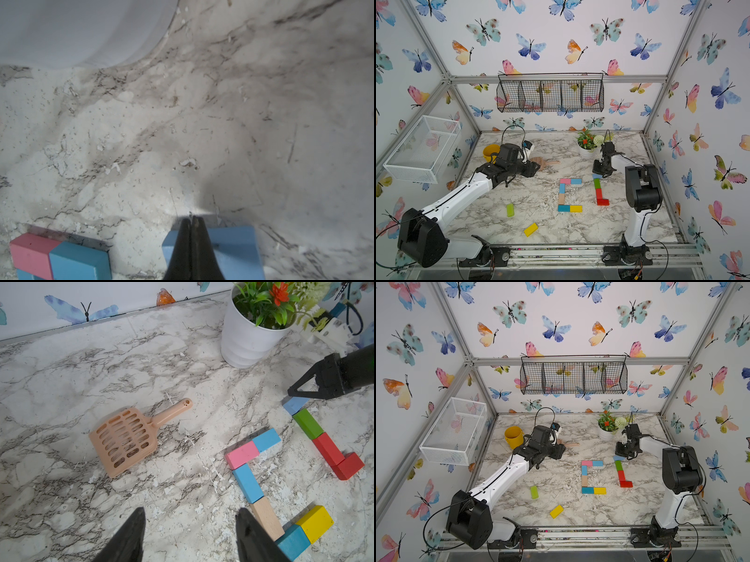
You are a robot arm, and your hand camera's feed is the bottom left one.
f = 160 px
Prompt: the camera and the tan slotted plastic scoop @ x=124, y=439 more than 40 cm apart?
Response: No.

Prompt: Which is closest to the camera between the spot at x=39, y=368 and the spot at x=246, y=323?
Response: The spot at x=246, y=323.

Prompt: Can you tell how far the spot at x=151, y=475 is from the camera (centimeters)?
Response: 27.3 cm.

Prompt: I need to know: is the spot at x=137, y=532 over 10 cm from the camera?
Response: No.

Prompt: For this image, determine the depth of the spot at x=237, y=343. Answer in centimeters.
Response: 31.4 cm.

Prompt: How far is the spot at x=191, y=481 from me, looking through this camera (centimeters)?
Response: 27.8 cm.

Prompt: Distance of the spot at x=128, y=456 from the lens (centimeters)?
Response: 26.5 cm.

